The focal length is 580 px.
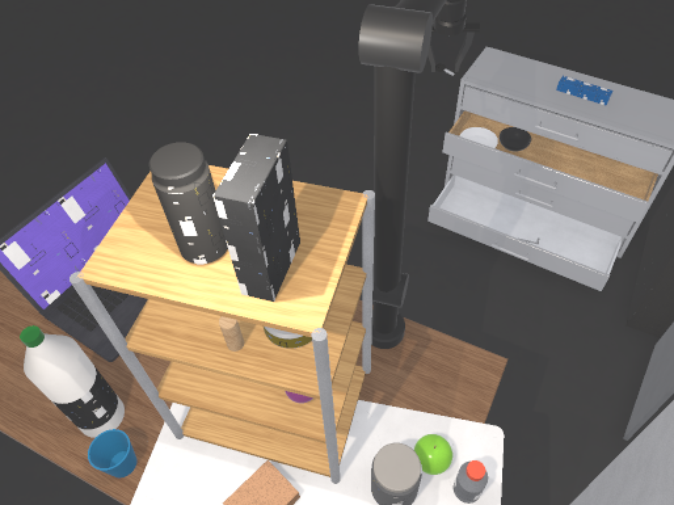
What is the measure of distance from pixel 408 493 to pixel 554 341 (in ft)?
4.78

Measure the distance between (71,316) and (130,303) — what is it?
0.13 metres

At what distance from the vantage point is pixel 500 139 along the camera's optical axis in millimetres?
2302

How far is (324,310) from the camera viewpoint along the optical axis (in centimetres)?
66.6

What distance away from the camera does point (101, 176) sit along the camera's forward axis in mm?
1307

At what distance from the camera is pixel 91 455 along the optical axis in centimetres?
101.6

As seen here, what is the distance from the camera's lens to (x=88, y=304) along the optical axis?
0.74m

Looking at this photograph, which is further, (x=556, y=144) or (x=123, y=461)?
(x=556, y=144)

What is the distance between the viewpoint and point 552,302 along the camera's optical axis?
231.3 centimetres

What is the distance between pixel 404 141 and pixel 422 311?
160.4 centimetres

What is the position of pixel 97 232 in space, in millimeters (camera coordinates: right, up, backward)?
(-547, 45, -1333)

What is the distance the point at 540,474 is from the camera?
1899mm

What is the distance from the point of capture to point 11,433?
1.12 meters

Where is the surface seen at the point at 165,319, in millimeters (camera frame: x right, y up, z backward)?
(-254, -99, -863)

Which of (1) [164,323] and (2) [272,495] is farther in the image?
(2) [272,495]

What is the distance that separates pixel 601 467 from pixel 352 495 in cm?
125.3
